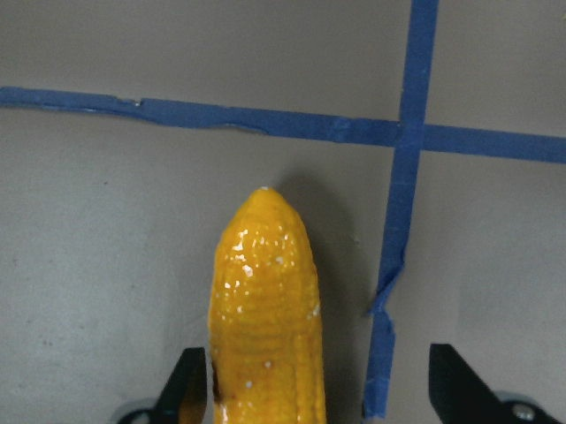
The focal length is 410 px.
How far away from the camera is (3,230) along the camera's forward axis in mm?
169

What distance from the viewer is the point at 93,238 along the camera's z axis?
16.8 centimetres

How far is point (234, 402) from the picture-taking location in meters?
0.130

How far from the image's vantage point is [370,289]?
6.51 inches

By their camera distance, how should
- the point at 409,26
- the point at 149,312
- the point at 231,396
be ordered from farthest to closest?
the point at 149,312, the point at 409,26, the point at 231,396

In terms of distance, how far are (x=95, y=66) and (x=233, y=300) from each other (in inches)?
4.15

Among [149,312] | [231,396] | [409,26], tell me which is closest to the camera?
[231,396]

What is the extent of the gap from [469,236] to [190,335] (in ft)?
0.395

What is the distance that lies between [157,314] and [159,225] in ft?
0.125

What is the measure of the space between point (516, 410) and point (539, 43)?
126 millimetres

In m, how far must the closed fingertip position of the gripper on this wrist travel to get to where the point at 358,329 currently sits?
0.023

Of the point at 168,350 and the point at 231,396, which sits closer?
the point at 231,396

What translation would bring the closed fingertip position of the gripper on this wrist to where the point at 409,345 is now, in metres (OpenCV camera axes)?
(0.039, -0.004, 0.008)

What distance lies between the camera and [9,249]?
170 millimetres

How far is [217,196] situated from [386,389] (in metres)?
0.106

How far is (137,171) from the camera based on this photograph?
0.163 meters

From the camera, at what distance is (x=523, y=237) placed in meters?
0.160

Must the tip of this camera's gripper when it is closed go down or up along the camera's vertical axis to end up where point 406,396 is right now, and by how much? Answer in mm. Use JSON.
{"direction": "down", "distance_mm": 19}

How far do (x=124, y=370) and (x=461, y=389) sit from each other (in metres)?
0.135

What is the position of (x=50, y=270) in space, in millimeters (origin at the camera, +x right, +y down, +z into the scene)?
(-99, 26, 171)

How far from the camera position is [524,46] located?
0.149m

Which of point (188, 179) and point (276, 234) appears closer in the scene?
point (276, 234)

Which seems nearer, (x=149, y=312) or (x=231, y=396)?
(x=231, y=396)

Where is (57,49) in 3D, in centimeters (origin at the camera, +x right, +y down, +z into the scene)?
(-8.9, -6.2, 15.7)

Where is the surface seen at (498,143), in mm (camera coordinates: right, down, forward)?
(80, -25, 155)

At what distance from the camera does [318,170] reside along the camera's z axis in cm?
16.0

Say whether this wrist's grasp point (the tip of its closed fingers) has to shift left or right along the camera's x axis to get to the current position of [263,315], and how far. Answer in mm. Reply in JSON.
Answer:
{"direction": "left", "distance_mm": 19}
